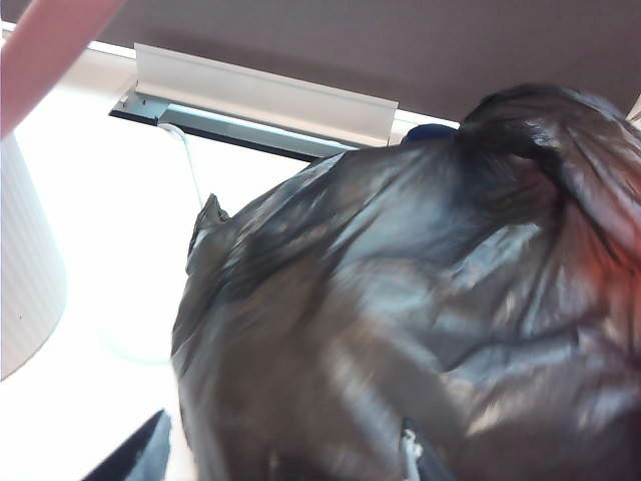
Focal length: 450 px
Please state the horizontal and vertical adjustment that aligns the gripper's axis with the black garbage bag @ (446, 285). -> right 7.1 cm, down 6.7 cm
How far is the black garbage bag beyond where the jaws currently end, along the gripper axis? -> 13.5 cm
